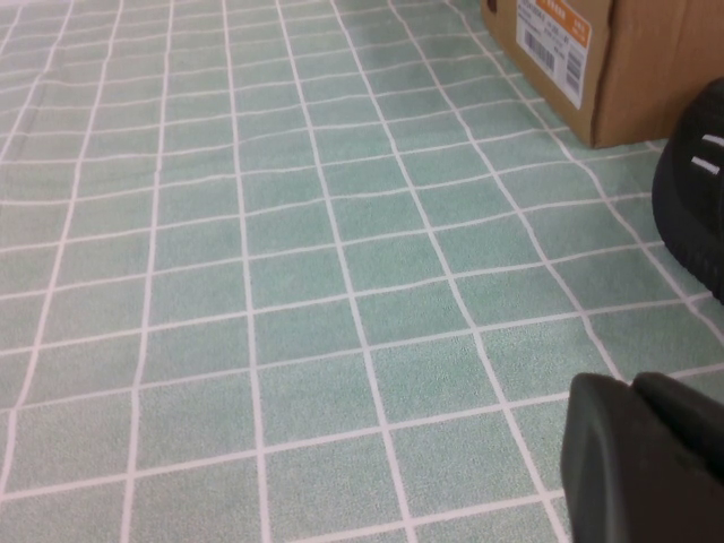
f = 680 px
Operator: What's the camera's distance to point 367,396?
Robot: about 0.279m
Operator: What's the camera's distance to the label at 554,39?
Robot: about 0.417m
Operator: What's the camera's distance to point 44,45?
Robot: about 0.591m
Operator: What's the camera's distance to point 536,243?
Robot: about 0.343m
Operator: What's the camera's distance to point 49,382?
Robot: about 0.298m
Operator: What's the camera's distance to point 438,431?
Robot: about 0.263m
